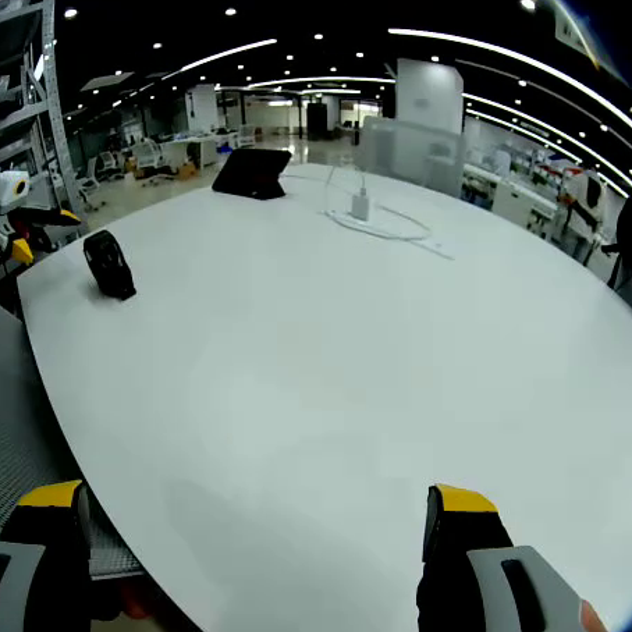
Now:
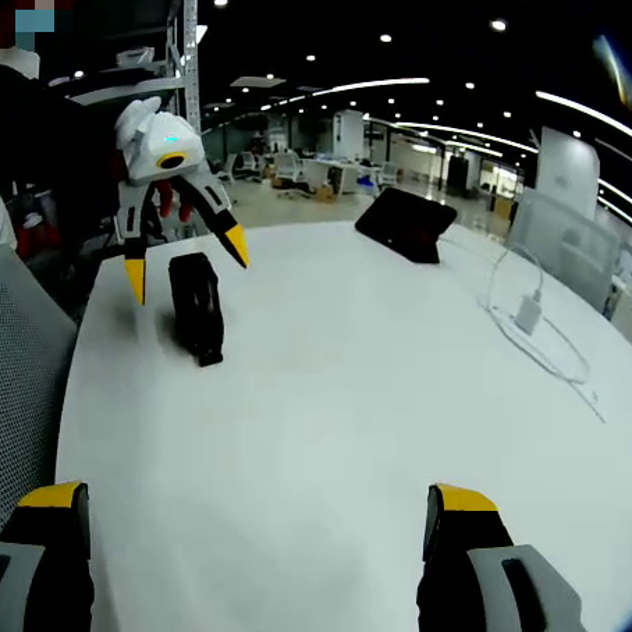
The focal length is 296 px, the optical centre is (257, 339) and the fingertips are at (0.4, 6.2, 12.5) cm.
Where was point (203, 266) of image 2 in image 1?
[108, 236]
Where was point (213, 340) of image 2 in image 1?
[126, 282]
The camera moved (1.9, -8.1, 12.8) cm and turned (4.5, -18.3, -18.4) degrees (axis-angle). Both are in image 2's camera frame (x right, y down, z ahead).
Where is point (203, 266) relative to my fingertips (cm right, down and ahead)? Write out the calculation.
In image 1: (108, 236)
Lens distortion: too large to triangulate
Depth ≈ 30.1 cm
Right of the camera ≈ -5.7 cm
Down from the camera ≈ -7.7 cm
Offset = (right, down, depth) - fingertips = (-5.7, -7.7, 30.1) - (0.4, 6.2, 12.5) = (-6.1, -13.9, 17.6) cm
If I closed now, would that point be between the fingertips? no
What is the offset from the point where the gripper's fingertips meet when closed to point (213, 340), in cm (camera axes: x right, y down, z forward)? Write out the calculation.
In image 1: (126, 282)
Lens distortion: too large to triangulate
Depth ≈ 29.7 cm
Right of the camera = (x - centre x) · depth / focal length = (213 - 257) · 29.7 / 296 = -4.4 cm
Down from the camera = (y - centre y) · depth / focal length = (340 - 339) · 29.7 / 296 = 0.1 cm
Offset = (right, down, depth) - fingertips = (-4.4, 0.1, 29.7) - (0.4, 6.2, 12.5) = (-4.8, -6.1, 17.2) cm
If I closed now, would that point be between the fingertips? no
